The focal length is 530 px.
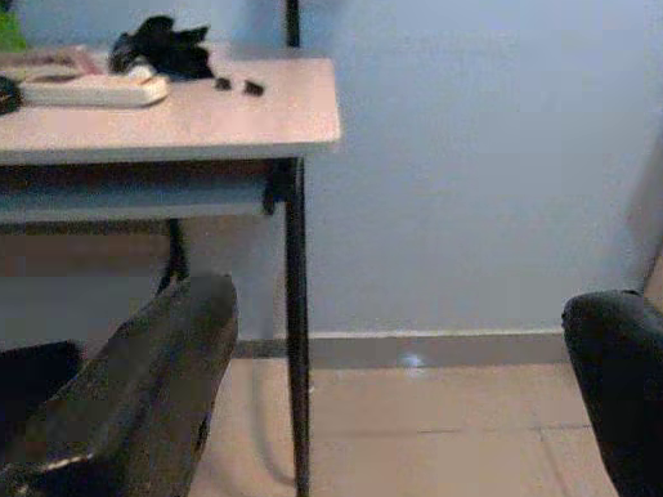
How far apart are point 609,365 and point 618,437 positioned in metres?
0.011

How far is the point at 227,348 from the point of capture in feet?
0.315

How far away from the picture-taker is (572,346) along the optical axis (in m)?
0.094

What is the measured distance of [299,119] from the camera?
0.553m

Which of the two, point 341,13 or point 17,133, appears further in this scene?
point 341,13

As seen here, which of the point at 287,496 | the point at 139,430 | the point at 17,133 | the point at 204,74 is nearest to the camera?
the point at 139,430

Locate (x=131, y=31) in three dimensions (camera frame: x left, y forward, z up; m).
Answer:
(0.297, 0.803, 0.324)

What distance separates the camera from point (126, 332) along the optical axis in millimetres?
79

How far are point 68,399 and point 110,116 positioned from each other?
535 millimetres

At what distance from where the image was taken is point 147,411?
64mm

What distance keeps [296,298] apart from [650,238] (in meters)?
0.740

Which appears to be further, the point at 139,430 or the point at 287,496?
the point at 287,496

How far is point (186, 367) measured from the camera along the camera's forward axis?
74 millimetres

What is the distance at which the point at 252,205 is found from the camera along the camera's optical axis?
535 mm

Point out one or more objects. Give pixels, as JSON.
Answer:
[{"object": "white power strip", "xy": [92, 88]}]

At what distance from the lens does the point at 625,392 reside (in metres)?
0.076

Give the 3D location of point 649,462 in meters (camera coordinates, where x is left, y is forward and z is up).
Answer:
(-0.044, 0.069, -0.029)

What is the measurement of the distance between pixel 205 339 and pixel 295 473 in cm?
83.5
